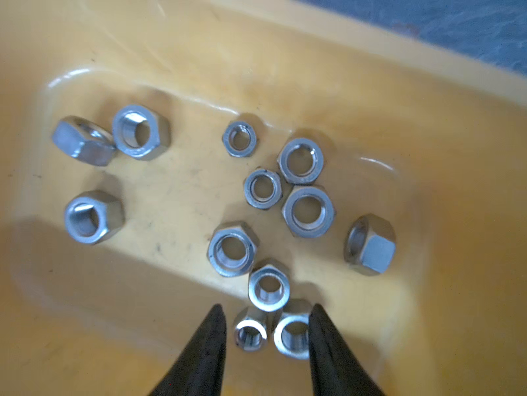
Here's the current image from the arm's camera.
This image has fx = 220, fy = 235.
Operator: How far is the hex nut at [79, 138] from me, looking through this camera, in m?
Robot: 0.099 meters.
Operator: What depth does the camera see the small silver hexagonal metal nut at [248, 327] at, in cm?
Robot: I'd estimate 11.9 centimeters.
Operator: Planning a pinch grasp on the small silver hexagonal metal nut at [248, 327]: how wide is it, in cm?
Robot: Something like 1.8 centimeters.
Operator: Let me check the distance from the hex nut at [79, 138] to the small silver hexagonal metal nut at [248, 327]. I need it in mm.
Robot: Around 119 millimeters, point to point.
